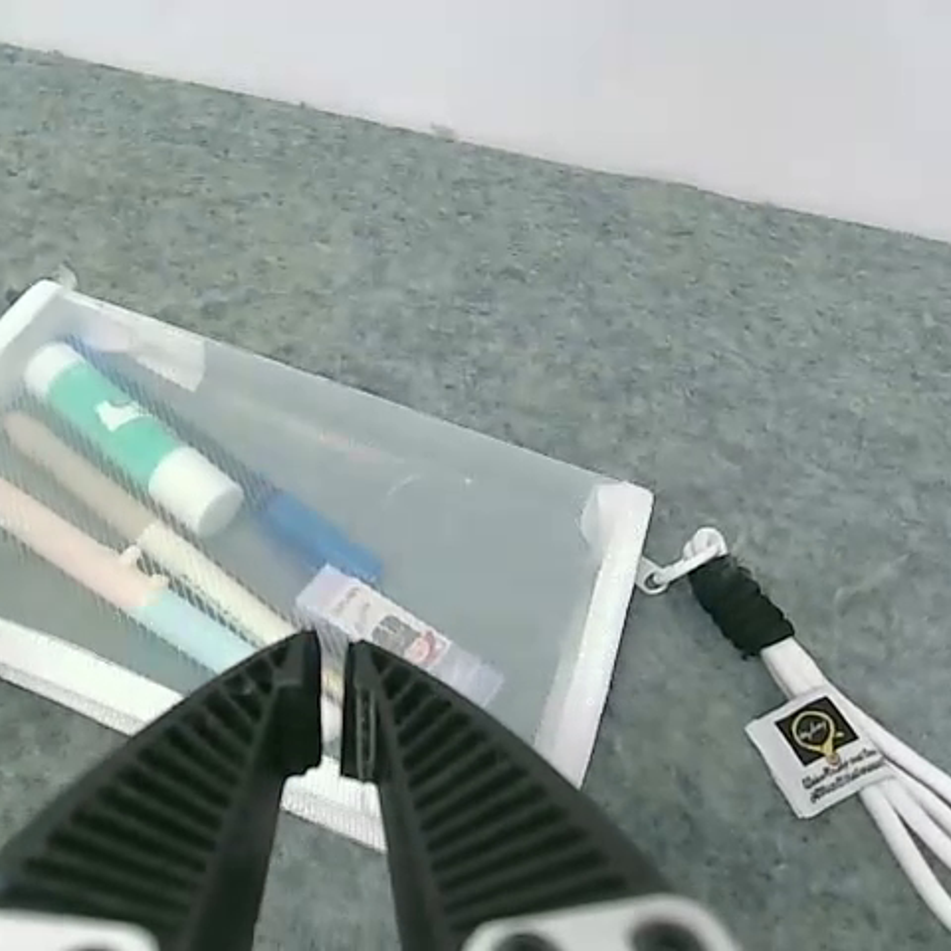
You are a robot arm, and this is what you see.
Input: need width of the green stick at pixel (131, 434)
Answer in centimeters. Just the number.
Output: 2.1
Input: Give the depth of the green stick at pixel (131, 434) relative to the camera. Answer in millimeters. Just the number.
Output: 290
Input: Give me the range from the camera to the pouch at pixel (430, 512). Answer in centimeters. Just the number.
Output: 29.0
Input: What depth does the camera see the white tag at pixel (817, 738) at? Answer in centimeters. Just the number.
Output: 25.4
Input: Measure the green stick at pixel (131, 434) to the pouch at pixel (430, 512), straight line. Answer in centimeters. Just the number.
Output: 10.0
